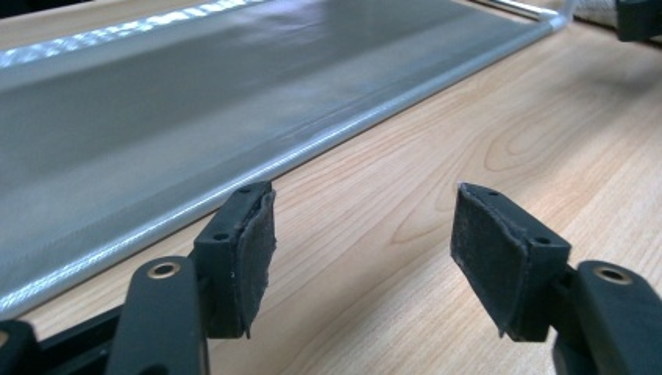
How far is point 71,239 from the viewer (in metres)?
0.160

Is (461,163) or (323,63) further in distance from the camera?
(323,63)

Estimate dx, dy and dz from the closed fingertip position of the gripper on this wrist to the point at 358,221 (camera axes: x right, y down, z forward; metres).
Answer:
(0.003, 0.008, 0.052)

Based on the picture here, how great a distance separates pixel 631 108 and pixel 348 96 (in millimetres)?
191

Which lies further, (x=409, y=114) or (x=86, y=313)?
(x=409, y=114)

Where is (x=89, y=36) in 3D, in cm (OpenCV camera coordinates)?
(-23.2, -14.6, 32.3)

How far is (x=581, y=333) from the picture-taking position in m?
0.060

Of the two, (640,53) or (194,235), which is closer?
(194,235)

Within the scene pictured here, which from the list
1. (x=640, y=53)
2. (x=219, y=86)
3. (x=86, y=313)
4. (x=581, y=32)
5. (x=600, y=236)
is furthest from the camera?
(x=581, y=32)

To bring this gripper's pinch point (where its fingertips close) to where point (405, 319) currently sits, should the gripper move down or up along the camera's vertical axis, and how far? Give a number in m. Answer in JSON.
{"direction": "down", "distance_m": 0.044}

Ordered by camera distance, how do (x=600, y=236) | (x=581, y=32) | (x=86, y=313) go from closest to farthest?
1. (x=86, y=313)
2. (x=600, y=236)
3. (x=581, y=32)

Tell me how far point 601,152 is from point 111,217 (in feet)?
0.896

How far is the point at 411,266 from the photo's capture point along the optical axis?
0.148 metres

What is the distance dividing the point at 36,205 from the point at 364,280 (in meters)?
0.174

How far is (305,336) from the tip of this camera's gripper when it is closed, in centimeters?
5.5

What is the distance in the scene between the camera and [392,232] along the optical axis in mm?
161

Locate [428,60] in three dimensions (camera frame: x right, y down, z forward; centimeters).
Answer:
(8.0, -10.6, 27.9)

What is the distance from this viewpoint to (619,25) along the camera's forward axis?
20.9 cm

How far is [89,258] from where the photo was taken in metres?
0.153

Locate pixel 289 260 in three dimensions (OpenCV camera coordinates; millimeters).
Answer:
(-19, 32, 151)

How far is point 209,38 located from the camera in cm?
31.6

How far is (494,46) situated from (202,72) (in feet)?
0.818

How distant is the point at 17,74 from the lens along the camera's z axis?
27.3 centimetres

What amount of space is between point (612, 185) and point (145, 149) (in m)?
0.265

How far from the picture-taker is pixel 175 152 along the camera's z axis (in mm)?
203

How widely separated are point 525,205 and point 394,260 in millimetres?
77

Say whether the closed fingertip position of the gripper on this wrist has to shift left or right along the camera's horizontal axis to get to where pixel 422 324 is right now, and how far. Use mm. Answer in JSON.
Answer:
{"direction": "right", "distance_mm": 25}
